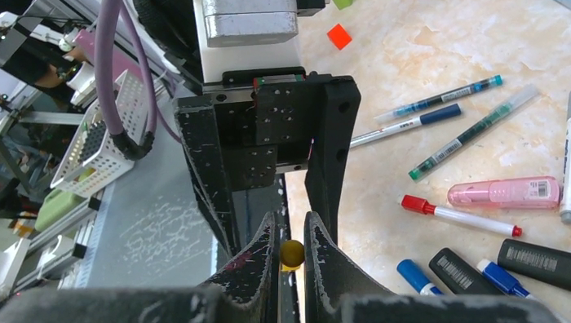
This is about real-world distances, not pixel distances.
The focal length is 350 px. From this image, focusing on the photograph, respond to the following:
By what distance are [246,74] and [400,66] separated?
1.029 feet

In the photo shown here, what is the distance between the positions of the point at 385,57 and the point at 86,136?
0.81 meters

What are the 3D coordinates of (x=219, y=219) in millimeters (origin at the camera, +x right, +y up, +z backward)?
(-39, -35, -213)

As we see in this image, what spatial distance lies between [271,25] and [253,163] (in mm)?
107

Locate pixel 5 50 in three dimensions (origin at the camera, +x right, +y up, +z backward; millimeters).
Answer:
(-607, 240, -803)

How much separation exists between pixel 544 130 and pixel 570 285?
140 mm

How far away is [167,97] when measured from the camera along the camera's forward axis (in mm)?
904

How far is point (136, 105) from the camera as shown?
0.91 meters

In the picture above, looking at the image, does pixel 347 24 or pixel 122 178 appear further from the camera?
pixel 122 178

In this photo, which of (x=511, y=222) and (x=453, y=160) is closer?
(x=511, y=222)

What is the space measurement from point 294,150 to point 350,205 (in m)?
0.15

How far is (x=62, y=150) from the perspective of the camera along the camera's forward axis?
3.49 meters

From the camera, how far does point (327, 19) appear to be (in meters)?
0.63

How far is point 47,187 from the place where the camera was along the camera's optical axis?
10.482 ft

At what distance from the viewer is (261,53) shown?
0.19 meters

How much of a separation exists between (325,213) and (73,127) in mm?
3589

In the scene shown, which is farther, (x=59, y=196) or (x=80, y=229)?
(x=59, y=196)

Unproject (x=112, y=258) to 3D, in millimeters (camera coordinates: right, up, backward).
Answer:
(-320, -180, -667)

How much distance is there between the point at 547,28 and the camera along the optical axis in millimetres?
346

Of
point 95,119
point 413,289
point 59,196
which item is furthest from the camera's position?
point 59,196

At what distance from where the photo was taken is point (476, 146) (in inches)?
13.06

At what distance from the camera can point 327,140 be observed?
0.699 feet

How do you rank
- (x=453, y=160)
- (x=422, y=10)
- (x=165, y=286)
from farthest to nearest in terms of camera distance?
(x=165, y=286) → (x=422, y=10) → (x=453, y=160)
